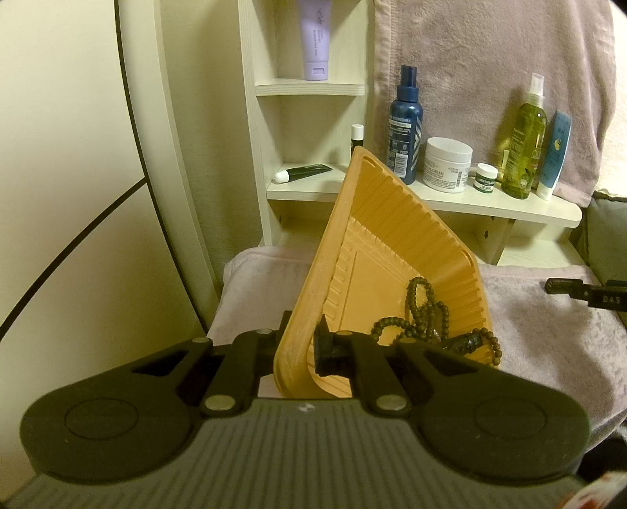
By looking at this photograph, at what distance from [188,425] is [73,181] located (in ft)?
1.191

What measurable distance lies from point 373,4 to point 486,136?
23.8 cm

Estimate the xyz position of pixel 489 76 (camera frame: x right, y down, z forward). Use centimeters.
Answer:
(24.7, -23.3, 28.3)

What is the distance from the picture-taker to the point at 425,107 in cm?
33.1

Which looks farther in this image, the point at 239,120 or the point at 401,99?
the point at 239,120

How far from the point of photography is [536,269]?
35.6 centimetres

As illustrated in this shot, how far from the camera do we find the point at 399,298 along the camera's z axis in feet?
0.953

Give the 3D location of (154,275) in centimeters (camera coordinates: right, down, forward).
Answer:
(-26.5, 4.4, 46.5)

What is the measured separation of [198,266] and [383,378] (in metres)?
0.527

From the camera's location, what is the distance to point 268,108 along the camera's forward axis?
33.3 centimetres

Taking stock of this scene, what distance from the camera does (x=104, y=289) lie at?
0.340 m

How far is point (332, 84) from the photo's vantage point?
0.270m

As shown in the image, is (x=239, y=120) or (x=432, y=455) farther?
(x=239, y=120)

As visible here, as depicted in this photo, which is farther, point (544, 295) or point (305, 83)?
point (544, 295)

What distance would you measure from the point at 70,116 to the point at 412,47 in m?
0.434

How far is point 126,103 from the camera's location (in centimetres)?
33.6

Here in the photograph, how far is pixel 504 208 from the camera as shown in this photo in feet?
1.050
